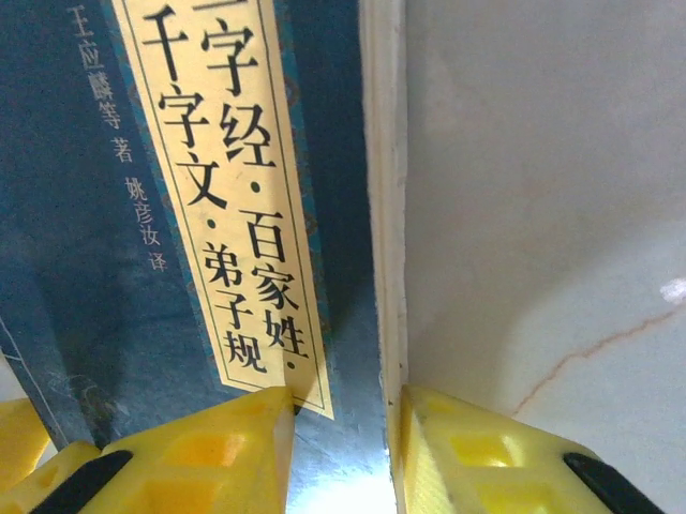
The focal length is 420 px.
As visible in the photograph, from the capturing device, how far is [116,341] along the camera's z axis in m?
0.111

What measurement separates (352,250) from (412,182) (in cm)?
1.6

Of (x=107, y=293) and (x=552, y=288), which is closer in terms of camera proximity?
(x=552, y=288)

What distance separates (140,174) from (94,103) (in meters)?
0.016

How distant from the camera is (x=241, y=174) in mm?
75

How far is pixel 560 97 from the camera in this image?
61 millimetres

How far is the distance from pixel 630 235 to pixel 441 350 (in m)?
0.040

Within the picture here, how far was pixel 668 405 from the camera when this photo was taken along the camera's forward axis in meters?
0.075

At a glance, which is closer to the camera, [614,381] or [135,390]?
[614,381]

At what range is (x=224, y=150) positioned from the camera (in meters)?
0.074

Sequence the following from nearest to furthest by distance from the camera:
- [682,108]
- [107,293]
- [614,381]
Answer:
[682,108]
[614,381]
[107,293]

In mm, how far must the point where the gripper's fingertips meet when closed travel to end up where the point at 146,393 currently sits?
60

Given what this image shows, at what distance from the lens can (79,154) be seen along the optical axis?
0.088 meters

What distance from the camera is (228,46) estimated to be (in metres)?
0.066

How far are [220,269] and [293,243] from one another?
1.9 cm

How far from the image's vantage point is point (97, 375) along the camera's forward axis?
0.401 feet

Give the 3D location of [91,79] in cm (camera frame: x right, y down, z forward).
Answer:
(-4.7, -3.4, 7.9)

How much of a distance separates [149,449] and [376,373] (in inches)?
1.62

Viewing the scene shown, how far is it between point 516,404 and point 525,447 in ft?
0.068

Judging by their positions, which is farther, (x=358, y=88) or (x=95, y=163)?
(x=95, y=163)

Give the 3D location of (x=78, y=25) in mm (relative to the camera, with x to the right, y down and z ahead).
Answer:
(-47, -42, 75)

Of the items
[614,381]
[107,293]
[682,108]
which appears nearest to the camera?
[682,108]

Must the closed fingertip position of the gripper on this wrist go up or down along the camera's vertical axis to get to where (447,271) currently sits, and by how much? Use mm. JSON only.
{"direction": "up", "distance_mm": 31}

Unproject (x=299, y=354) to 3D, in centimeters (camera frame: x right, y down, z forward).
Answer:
(-0.9, 2.0, 8.8)

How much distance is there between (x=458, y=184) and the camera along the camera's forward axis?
7.0cm

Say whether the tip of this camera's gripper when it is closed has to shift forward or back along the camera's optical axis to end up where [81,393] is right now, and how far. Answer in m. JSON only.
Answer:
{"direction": "forward", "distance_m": 0.036}

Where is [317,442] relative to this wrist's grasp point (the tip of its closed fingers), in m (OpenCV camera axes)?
(-0.007, 0.010, 0.004)
